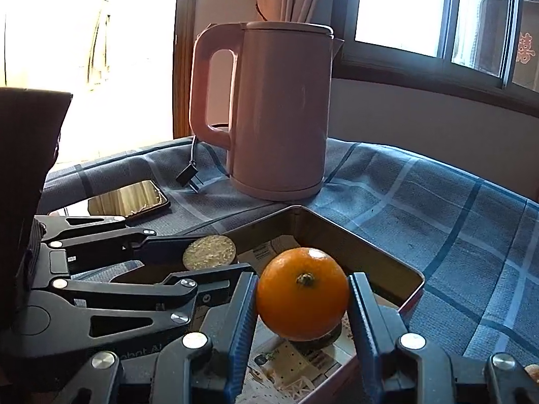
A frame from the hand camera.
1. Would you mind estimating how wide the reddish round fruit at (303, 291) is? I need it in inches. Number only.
1.3
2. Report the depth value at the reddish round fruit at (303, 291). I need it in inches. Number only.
3.9
